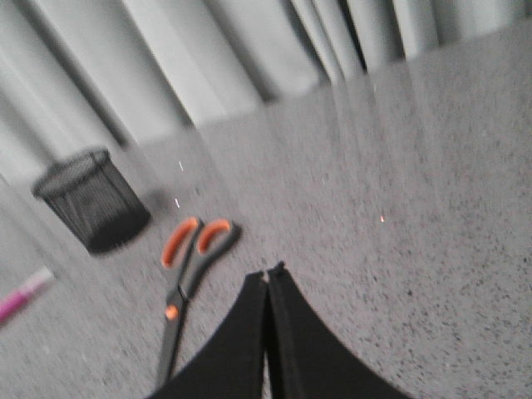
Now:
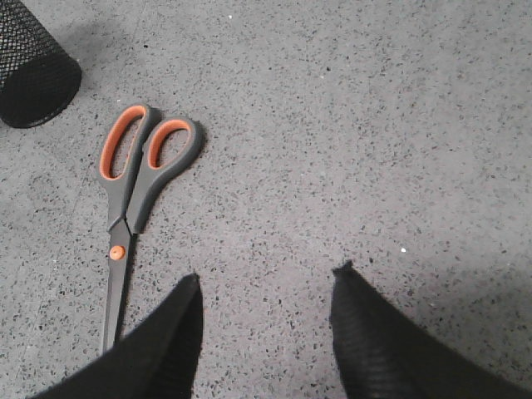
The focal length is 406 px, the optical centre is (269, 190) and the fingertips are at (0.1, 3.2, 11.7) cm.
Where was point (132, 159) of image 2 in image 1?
[186, 249]
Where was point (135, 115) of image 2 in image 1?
[188, 226]
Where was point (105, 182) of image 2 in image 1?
[164, 271]
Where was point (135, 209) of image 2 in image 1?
[187, 280]
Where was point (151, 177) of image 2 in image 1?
[200, 258]
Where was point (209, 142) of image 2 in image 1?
[243, 231]
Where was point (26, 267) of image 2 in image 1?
[96, 340]
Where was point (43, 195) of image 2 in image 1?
[115, 291]
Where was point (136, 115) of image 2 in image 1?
[190, 226]
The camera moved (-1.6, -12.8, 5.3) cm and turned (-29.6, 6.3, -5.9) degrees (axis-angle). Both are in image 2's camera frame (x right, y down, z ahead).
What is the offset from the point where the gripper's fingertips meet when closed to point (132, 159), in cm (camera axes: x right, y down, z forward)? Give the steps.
In image 1: (186, 249)
Lens distortion: small
With the camera's turn undone = (186, 249) rotated by (29.6, -6.3, 5.9) degrees = (135, 17)
Parallax in y = 17 − 159 = -142 px
Pixels from centre = 17 − 190 = -173 px
Depth = (focal length × move down − pixels from centre × move ahead) / parallax = (406 × (-12.8) − (-173) × 5.3) / (-142) = (-5196.8 − (-916.9)) / (-142) = -4279.9 / (-142) = 30.1 cm
Right of the camera = (x − centre x) × depth / focal length = (132 − 269) × 30.1 / 406 = -10.2 cm
Down from the camera = (y − centre y) × depth / focal length = (159 − 190) × 30.1 / 406 = -2.3 cm
From the fingertips = (right, down, depth) − fingertips = (-10.2, -2.3, 30.1) − (0.1, 3.2, 11.7) = (-10.3, -5.5, 18.4) cm
Between the fingers? no
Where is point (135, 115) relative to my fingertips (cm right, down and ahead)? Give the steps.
In image 1: (188, 226)
Lens distortion: small
With the camera's turn undone = (188, 226) rotated by (29.6, -6.3, 5.9) degrees = (137, -10)
Parallax in y = -10 − 115 = -125 px
Pixels from centre = -10 − 190 = -200 px
Depth = (focal length × move down − pixels from centre × move ahead) / parallax = (406 × (-12.8) − (-200) × 5.3) / (-125) = (-5196.8 − (-1060)) / (-125) = -4136.8 / (-125) = 33.1 cm
Right of the camera = (x − centre x) × depth / focal length = (135 − 269) × 33.1 / 406 = -10.9 cm
Down from the camera = (y − centre y) × depth / focal length = (115 − 190) × 33.1 / 406 = -6.1 cm
From the fingertips = (right, down, depth) − fingertips = (-10.9, -6.1, 33.1) − (0.1, 3.2, 11.7) = (-11.0, -9.3, 21.4) cm
Between the fingers? no
